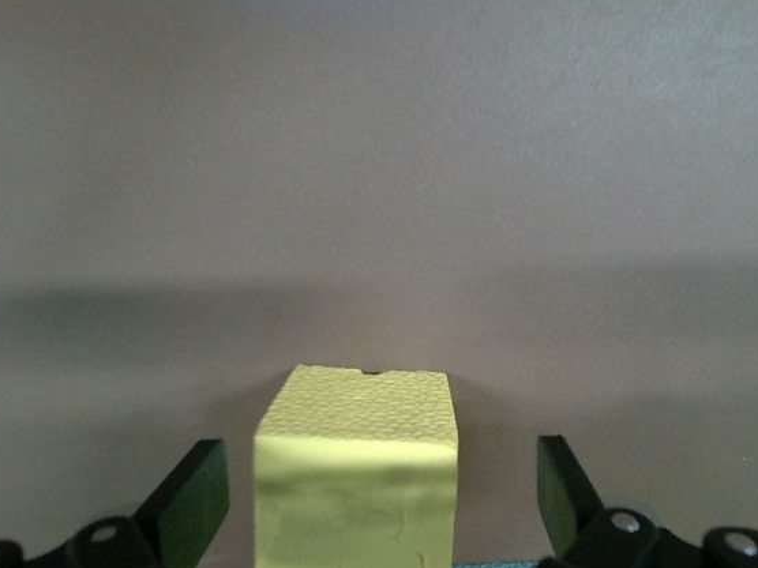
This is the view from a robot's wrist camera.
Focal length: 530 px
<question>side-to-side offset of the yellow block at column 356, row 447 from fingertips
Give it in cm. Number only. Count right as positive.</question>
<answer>-0.7</answer>
